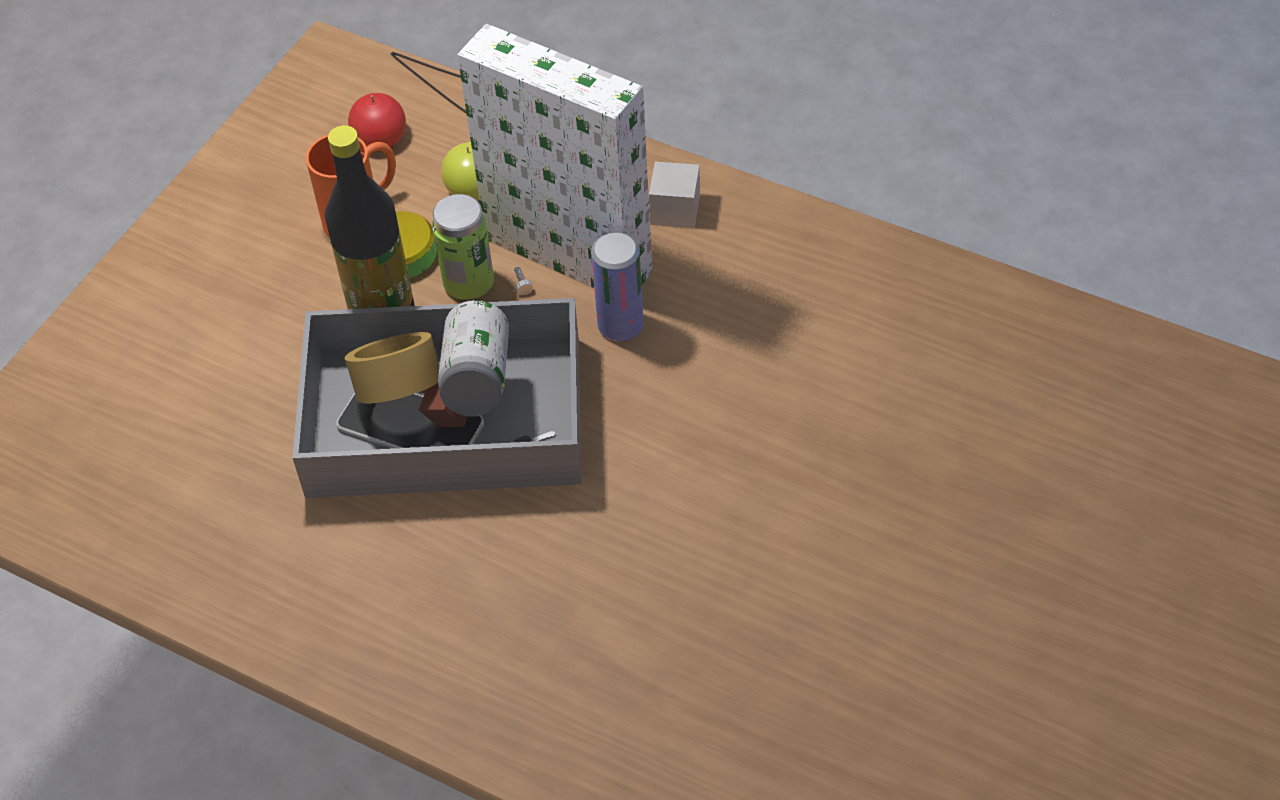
In this picture, how far from the camera is point <493, 68> (m)? Answer in JSON. Answer: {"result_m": 2.06}
Along the viewing direction, how far away is the bottle at pixel <364, 232> (m)? Answer in JSON. Answer: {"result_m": 2.07}
Tell me the distance between the camera and the block at pixel <674, 194>. (in m) Answer in JSON. Answer: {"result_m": 2.27}
depth of the bolt at pixel <522, 283>
(in m) Answer in JSON. Answer: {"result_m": 2.24}
